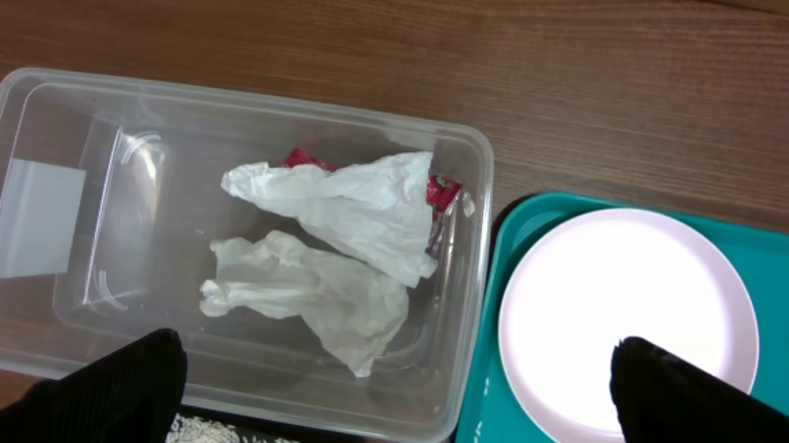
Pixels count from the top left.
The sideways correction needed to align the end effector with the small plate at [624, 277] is 173mm right.
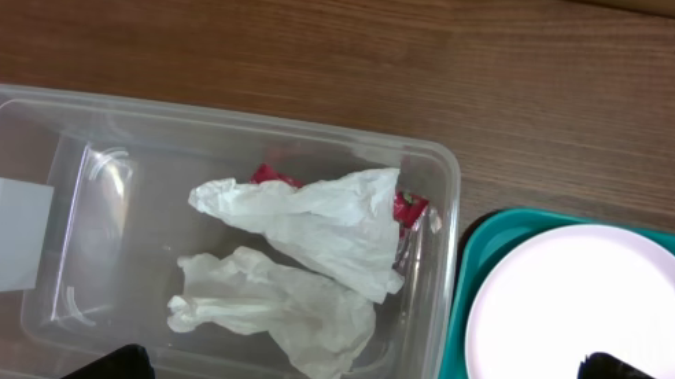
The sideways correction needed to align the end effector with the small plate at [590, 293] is 173mm right.
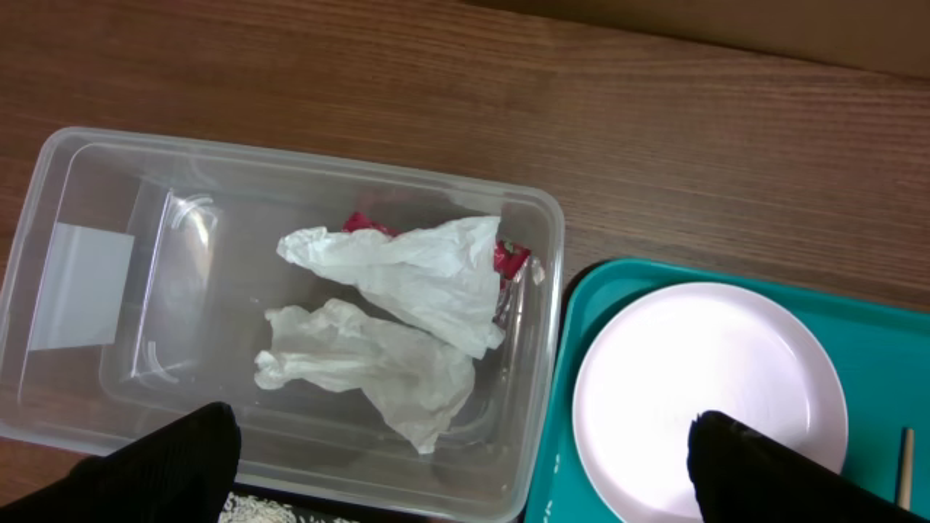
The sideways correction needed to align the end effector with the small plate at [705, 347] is 175mm right.
